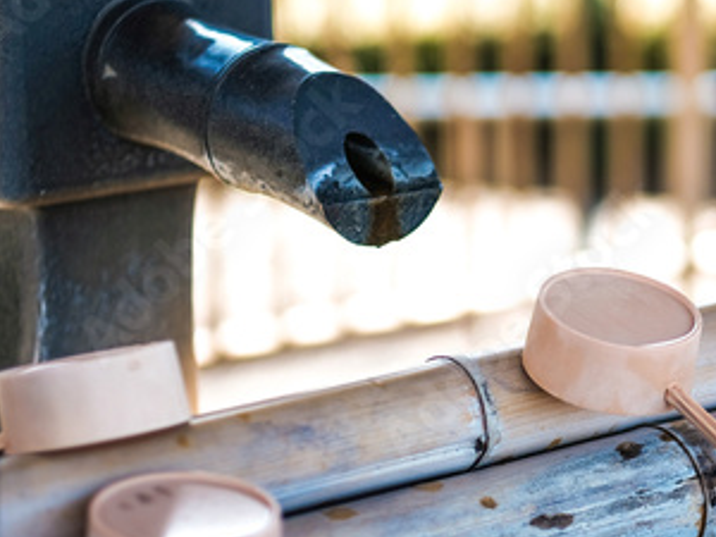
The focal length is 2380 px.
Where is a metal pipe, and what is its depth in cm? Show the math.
Location: (261, 118)
Edge pixels: (91, 34), (433, 204)
Size in pixels = √((433 - 91)² + (204 - 34)²) = 382 px
Physical size ≈ 18.0 cm
Distance from the camera = focal length × physical size / size in pixels = 2380 × 18.0 / 382 = 112.1 cm
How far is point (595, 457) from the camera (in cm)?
112.1
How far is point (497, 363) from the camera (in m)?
1.12
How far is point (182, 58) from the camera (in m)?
1.18
